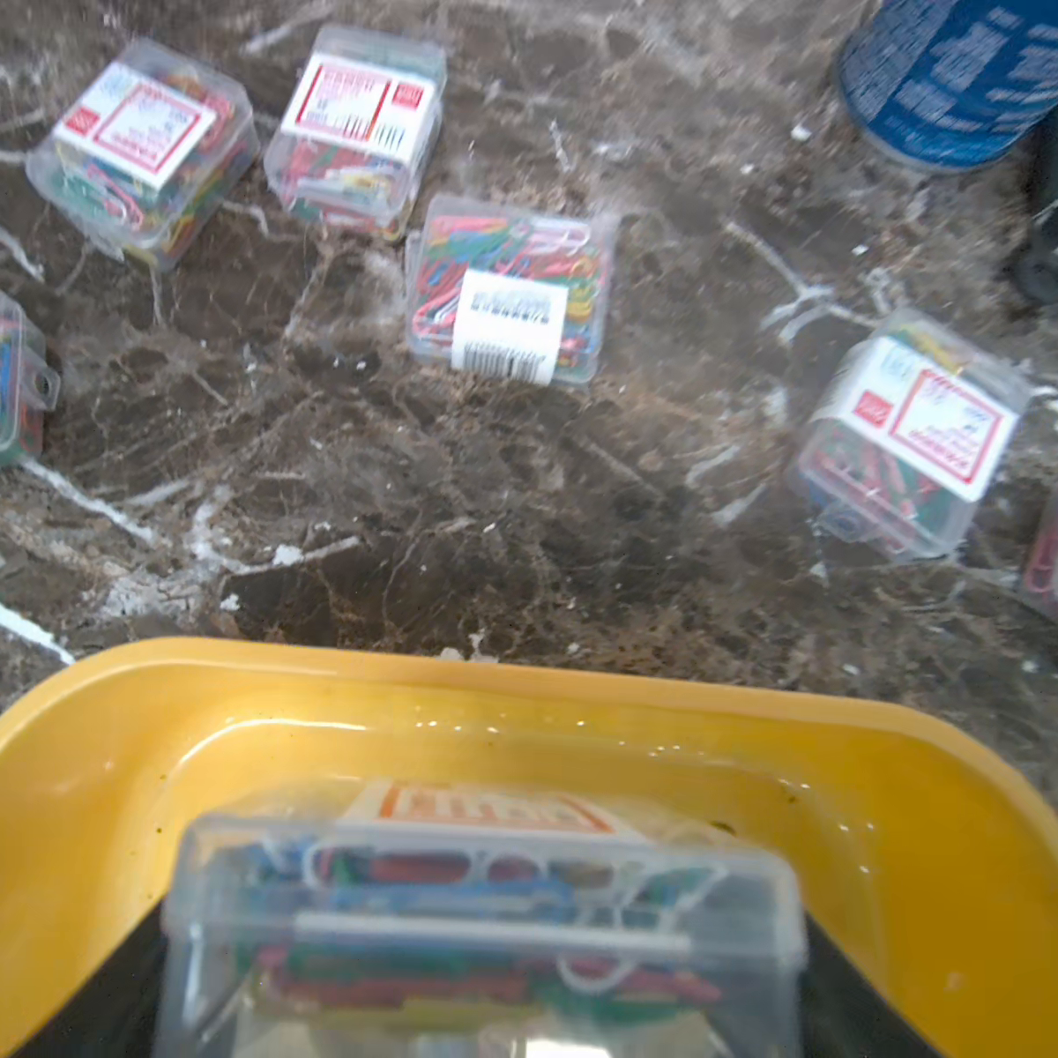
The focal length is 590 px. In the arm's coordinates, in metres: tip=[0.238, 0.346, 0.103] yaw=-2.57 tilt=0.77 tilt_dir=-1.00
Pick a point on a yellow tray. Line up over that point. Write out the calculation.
Yellow tray: at (42, 779)
Where the gripper would land: (478, 797)
Gap right in the image ≈ -0.102 m
Gap up in the image ≈ 0.008 m
Image right, in the arm's axes = (cos(yaw), sin(yaw)) = (cos(-2.57), sin(-2.57)) = (-0.841, -0.541)
Image up, in the arm's axes = (-sin(yaw), cos(yaw)) = (0.541, -0.841)
Move = gap right × image right + gap up × image up = -0.102 × (-0.841, -0.541) + 0.008 × (0.541, -0.841) = (0.090, 0.048) m
Goal = tip + move = (0.238, 0.346) + (0.090, 0.048) = (0.328, 0.394) m
Distance to move = √(0.090² + 0.048²) = 0.102 m
Lined up to begin with (within 0.02 m)? 0.102 ≥ 0.02, so no
